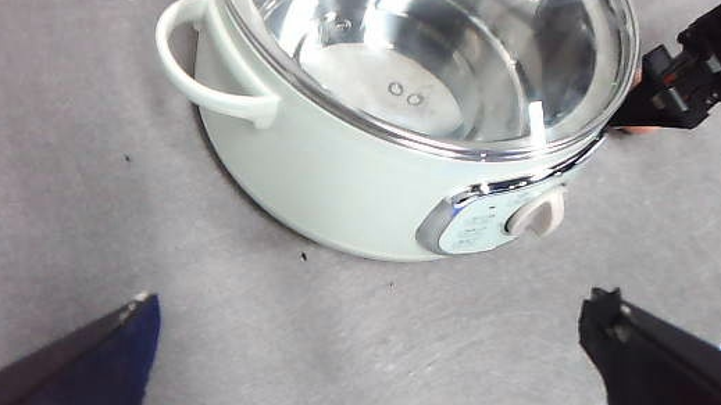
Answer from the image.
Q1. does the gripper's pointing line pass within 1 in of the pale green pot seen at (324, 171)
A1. no

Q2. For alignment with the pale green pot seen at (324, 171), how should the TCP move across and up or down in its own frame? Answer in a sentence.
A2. To line the gripper up with the pale green pot seen at (324, 171) in its own frame, it should move 2.4 cm left and 3.0 cm down.

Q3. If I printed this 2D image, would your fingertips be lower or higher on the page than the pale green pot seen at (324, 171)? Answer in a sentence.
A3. The fingertips are lower in the 2D image.

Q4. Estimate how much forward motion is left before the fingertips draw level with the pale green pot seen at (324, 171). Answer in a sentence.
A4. Along the gripper's pointing direction, the pale green pot seen at (324, 171) lies ahead of the fingertips by 17.7 cm.

